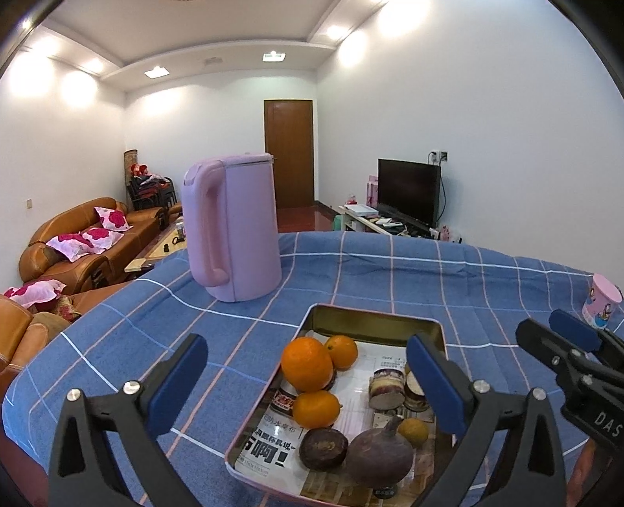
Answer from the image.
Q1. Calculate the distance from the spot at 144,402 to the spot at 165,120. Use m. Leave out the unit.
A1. 4.597

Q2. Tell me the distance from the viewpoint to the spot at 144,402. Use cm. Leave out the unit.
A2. 4.9

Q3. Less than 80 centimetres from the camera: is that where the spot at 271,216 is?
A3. yes

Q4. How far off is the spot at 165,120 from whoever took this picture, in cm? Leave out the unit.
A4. 312.5

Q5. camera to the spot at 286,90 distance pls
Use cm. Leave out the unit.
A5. 357.4

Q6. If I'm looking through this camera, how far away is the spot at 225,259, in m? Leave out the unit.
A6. 0.320

